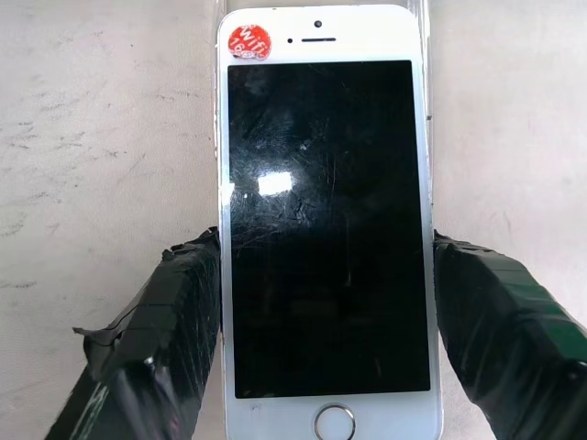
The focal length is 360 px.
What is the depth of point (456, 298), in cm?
8.2
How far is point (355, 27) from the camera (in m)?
0.096
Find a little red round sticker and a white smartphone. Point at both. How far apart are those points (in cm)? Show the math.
Little red round sticker: pixel (249, 41), depth ≈ 9.5 cm
White smartphone: pixel (326, 221), depth ≈ 9.2 cm
Gap in the image plane ≈ 5.1 cm
Depth gap = 9.5 - 9.2 = 0.3 cm
Total distance = √(gap in the image plane² + depth gap²) = √(5.1² + 0.3²) = 5.1 cm
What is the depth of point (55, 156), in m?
0.098
